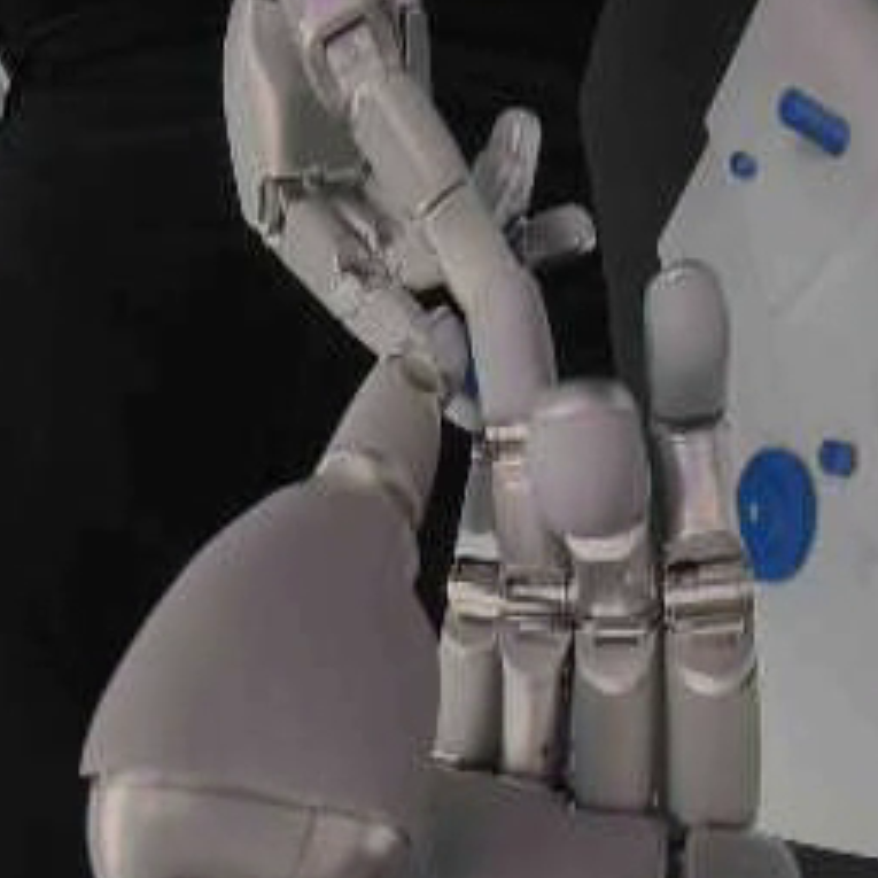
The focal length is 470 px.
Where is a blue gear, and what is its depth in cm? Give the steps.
Position in the image: (776, 514)
Opposite edges: (778, 449), (778, 583)
Size in the image = 583 - 449 = 134 px
Actual size ≈ 5.6 cm
Distance from the camera = focal length × actual size / size in the image = 470 × 5.6 / 134 = 19.6 cm
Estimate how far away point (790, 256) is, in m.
0.192
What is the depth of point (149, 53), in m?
0.799
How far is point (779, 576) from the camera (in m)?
0.196
